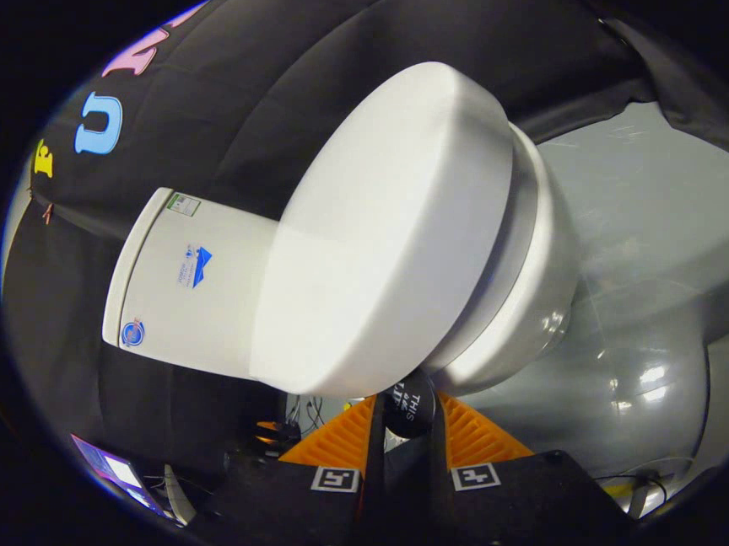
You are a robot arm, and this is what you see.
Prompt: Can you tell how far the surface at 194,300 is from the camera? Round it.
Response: Around 41 centimetres

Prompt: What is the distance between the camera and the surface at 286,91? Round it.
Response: Around 46 centimetres

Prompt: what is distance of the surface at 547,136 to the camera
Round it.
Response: Around 40 centimetres

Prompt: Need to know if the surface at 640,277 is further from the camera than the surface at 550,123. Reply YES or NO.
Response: NO

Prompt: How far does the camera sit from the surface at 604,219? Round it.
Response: Around 27 centimetres

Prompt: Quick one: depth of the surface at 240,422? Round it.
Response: Around 107 centimetres

